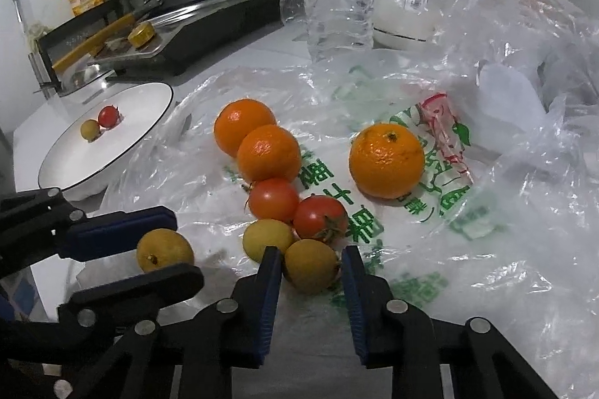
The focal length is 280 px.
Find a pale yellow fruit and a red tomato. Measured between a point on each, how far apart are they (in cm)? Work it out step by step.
Pale yellow fruit: at (265, 232), depth ≈ 13.0 cm
Red tomato: at (320, 218), depth ≈ 13.1 cm
Offset across the image ≈ 2.7 cm
Depth offset = 13.1 - 13.0 = 0.1 cm
Distance = √(offset across the image² + depth offset²) = √(2.7² + 0.1²) = 2.7 cm
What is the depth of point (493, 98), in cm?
13.2
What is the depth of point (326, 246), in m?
0.122
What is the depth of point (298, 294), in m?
0.128
